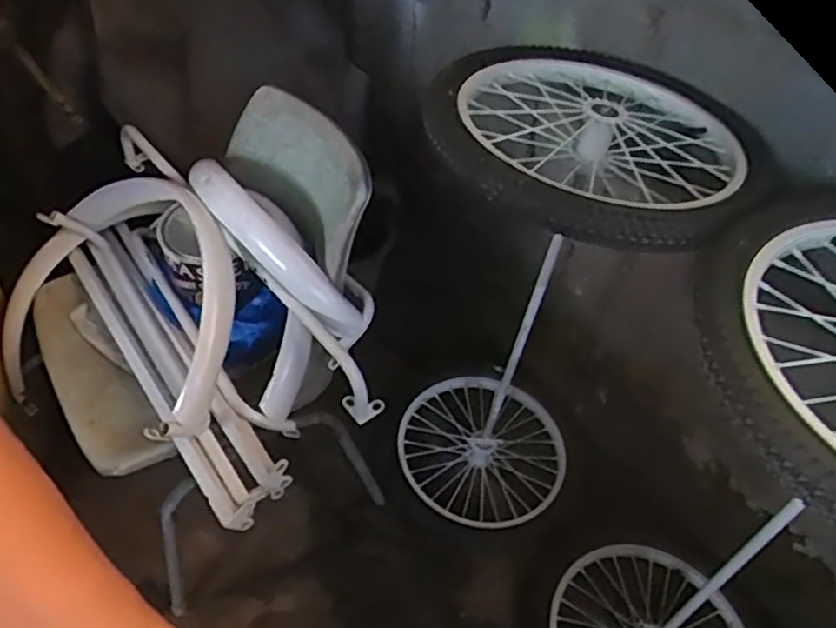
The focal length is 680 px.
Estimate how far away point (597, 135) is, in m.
0.798
